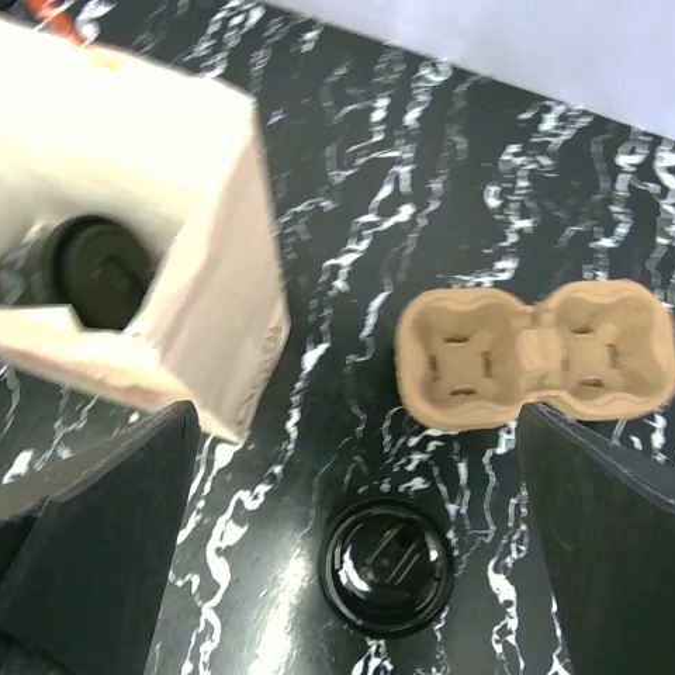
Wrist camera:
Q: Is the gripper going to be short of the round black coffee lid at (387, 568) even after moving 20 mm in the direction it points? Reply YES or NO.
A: YES
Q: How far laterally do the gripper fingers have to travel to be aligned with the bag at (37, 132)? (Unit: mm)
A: left: 184 mm
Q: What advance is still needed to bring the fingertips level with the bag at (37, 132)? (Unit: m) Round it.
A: 0.21 m
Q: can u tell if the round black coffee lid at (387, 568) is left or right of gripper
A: right
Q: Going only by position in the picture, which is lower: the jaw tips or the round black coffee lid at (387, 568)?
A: the round black coffee lid at (387, 568)
